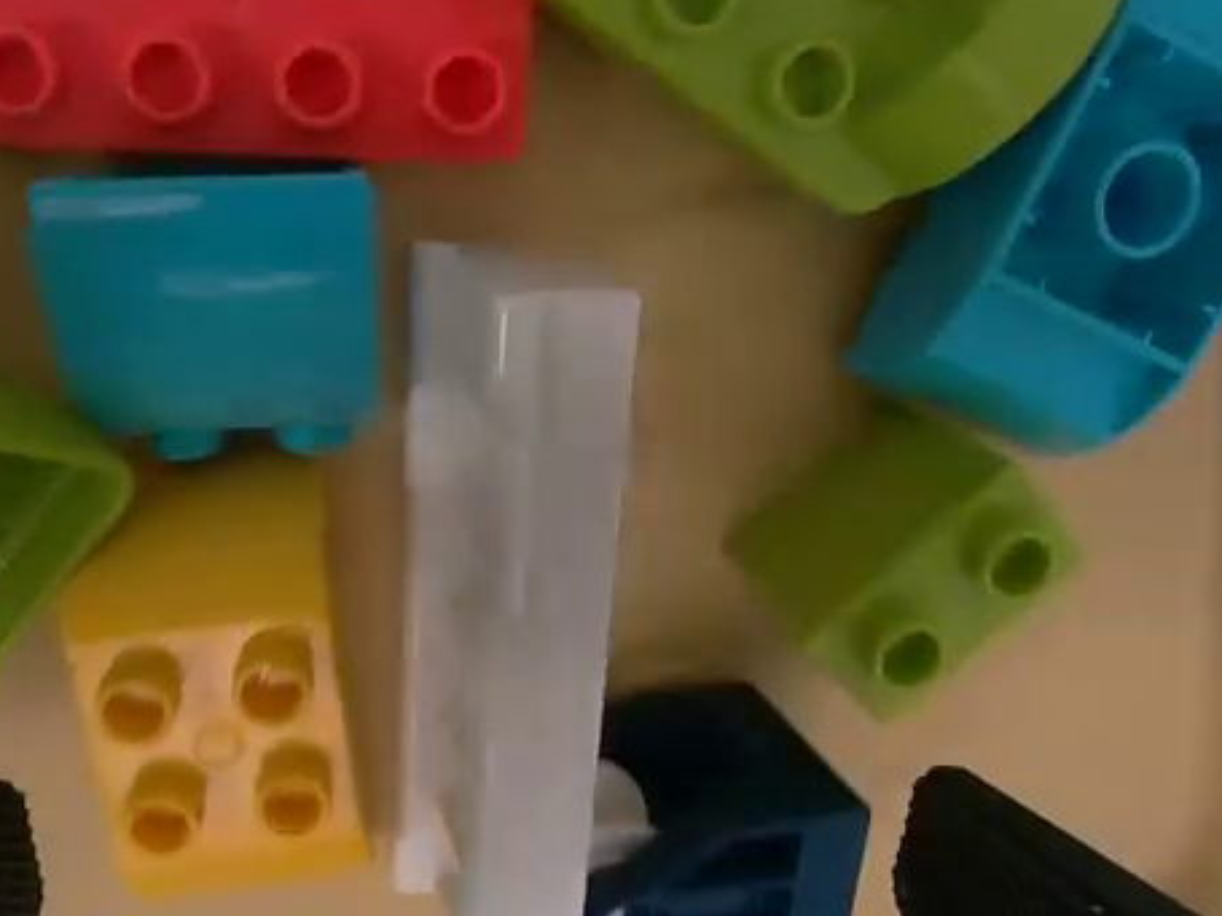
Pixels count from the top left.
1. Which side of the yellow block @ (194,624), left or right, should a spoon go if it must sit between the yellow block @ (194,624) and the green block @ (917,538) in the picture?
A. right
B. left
A
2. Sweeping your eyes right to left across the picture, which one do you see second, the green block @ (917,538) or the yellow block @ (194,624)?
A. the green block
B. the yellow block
B
